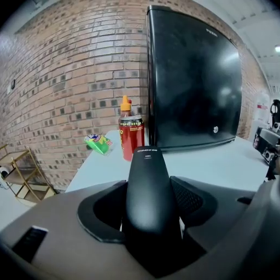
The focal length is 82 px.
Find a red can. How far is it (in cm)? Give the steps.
Pixel: (132, 137)
Edges: (120, 138), (143, 138)
Apparent size = 143 - 120 = 23 px
True size ~ 6.0 cm
Distance from the camera = focal length * true size / apparent size = 82 * 6.0 / 23 = 21.4 cm
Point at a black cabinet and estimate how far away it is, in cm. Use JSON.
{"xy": [197, 82], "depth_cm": 17.6}
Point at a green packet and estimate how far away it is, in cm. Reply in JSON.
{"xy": [98, 142], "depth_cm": 25.7}
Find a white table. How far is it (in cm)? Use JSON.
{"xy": [218, 165], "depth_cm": 18.8}
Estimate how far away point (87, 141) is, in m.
0.257
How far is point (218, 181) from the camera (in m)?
0.138
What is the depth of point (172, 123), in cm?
21.0
